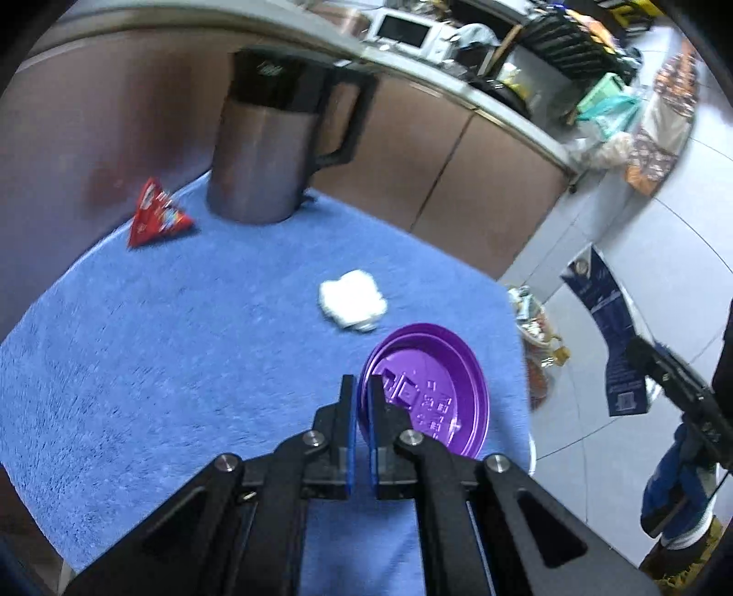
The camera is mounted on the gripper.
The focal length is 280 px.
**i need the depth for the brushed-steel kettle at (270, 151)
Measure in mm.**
296 millimeters.

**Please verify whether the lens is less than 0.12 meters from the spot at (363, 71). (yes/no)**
No.

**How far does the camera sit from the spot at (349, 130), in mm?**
334 millimeters.

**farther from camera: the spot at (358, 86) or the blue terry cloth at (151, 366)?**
The spot at (358, 86).

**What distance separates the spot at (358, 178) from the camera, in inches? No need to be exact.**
41 inches.

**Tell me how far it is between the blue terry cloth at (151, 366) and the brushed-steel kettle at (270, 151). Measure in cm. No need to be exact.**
28 centimeters.

